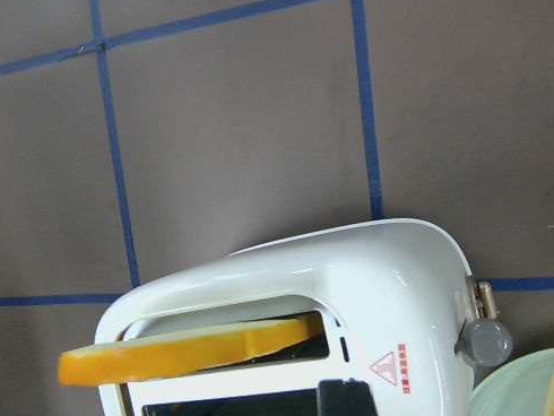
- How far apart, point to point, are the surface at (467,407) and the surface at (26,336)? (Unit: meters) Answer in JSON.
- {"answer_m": 0.494}
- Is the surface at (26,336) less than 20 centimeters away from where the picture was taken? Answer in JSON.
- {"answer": false}
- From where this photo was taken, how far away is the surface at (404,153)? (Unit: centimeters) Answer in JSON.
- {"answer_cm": 40.4}
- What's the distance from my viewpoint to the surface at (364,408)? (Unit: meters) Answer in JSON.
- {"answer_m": 0.135}
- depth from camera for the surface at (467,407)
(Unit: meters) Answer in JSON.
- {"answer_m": 0.268}
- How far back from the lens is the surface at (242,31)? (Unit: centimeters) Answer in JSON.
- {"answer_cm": 44.3}
